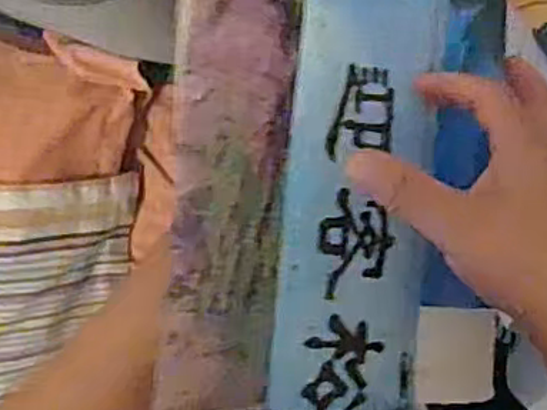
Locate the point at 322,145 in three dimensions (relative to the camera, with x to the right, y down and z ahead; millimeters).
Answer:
(23, -28, 395)

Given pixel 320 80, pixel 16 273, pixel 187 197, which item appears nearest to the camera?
pixel 187 197

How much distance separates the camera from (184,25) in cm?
36.2

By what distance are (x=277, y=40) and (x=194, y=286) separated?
0.12 metres

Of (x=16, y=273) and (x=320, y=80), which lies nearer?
(x=320, y=80)

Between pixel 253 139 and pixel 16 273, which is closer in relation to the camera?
pixel 253 139

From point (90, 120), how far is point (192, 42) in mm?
376

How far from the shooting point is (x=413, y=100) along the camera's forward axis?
1.340 feet

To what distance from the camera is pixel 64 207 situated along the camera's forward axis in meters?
0.74

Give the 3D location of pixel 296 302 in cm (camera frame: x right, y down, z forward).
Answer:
(1.1, 4.4, 39.1)

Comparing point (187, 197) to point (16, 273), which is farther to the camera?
point (16, 273)

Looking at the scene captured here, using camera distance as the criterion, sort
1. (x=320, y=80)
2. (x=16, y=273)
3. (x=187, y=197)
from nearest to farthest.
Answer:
(x=187, y=197) < (x=320, y=80) < (x=16, y=273)

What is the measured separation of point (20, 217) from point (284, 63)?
399 mm

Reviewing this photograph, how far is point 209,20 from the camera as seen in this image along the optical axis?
0.37 meters

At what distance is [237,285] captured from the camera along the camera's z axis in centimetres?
37.6

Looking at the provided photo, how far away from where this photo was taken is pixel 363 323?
39.9cm

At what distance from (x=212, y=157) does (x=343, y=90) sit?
7.5cm

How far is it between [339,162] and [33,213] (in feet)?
1.32

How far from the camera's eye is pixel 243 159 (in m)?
0.38

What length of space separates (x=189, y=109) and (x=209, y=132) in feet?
0.04

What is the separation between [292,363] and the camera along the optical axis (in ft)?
1.27

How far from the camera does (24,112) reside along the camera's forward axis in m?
0.73

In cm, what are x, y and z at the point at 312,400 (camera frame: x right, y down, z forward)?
(1.9, 8.8, 38.9)
